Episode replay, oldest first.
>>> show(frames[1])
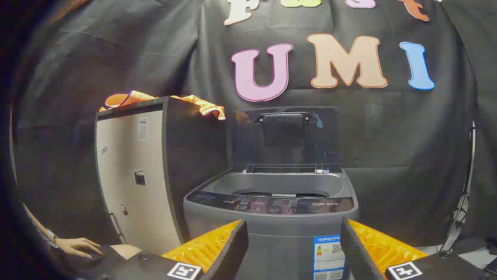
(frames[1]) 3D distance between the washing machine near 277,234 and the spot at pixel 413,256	286 millimetres
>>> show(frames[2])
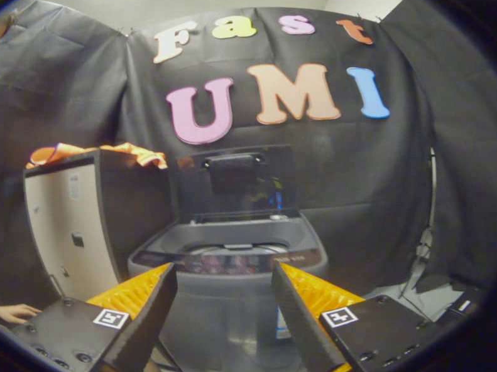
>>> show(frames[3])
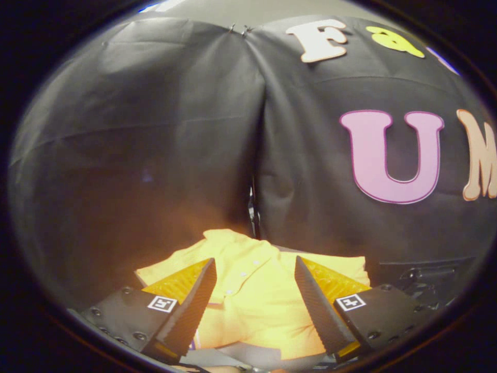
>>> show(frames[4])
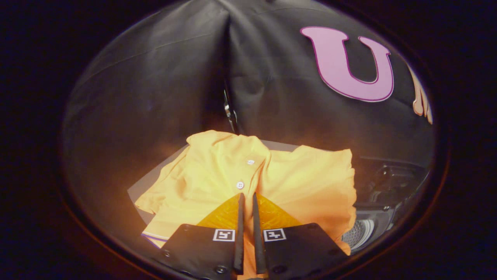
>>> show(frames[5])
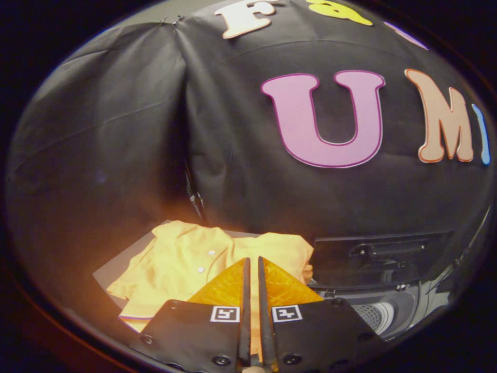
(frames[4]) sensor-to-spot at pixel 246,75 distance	384 millimetres
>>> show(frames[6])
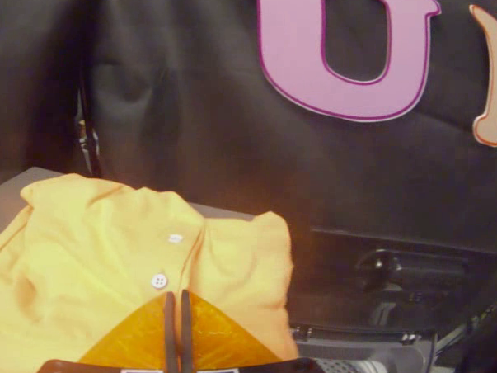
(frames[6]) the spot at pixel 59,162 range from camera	399 millimetres
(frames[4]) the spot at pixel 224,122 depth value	488 millimetres
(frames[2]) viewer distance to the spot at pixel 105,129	734 millimetres
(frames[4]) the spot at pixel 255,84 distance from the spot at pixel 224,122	208 millimetres
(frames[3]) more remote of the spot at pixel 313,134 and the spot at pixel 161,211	the spot at pixel 313,134
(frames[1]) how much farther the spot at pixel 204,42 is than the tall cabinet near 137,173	492 millimetres
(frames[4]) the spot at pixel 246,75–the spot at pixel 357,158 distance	575 millimetres
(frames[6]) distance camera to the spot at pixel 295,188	513 millimetres
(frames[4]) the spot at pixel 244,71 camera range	372 millimetres
